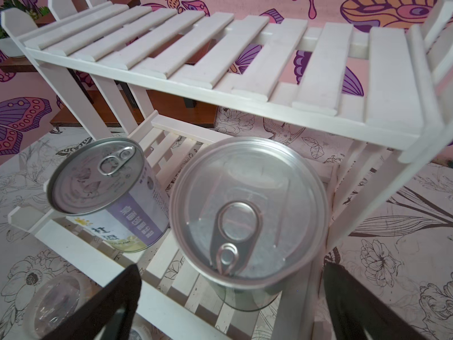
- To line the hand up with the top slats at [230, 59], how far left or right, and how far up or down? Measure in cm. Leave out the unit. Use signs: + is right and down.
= -0.2, -9.1
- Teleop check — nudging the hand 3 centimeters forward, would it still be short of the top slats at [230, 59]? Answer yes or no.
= Yes
